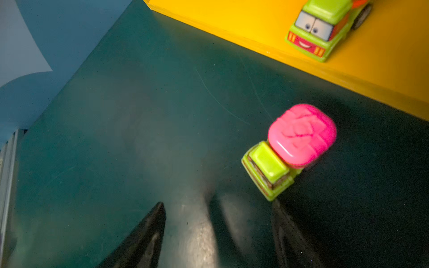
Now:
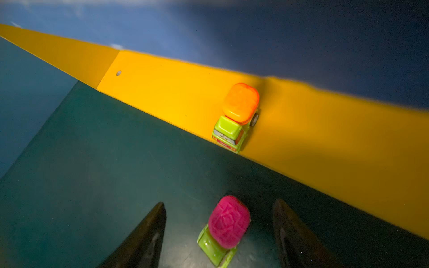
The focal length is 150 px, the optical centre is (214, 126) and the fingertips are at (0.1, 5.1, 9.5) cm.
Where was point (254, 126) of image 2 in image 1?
[357, 30]
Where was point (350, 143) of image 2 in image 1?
out of view
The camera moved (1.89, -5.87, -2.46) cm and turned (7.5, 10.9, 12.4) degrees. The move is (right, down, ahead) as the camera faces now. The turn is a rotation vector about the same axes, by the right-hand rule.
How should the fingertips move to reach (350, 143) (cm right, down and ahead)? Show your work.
In image 1: out of view, so can't triangulate
Depth by eye ≈ 11.7 cm
Right of the camera = (x - centre x) · depth / focal length = (350 - 214) · 11.7 / 150 = 10.6 cm
Down from the camera = (y - centre y) · depth / focal length = (143 - 126) · 11.7 / 150 = 1.3 cm
Offset = (right, down, depth) - fingertips = (10.6, 1.3, 11.7) - (0.1, 5.1, 9.5) = (10.5, -3.8, 2.2) cm
Between the fingers? no
